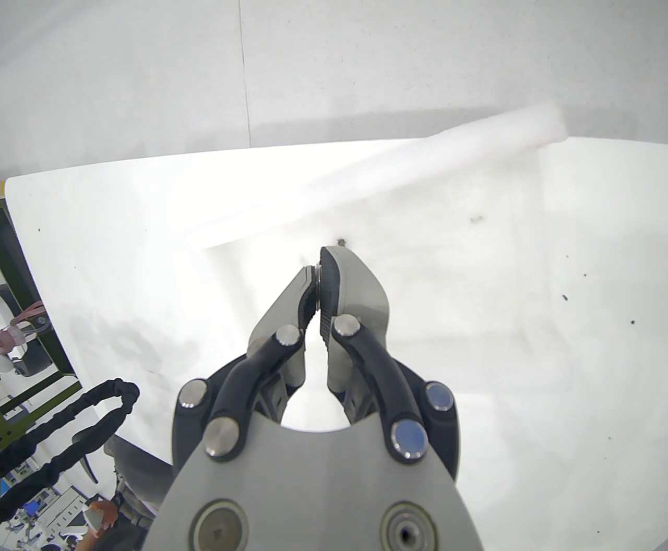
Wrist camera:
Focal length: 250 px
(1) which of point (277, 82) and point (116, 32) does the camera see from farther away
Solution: point (116, 32)
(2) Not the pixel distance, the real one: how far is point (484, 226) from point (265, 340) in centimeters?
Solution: 15.0
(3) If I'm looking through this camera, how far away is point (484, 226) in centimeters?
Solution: 15.6
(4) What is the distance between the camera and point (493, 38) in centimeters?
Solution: 53.6
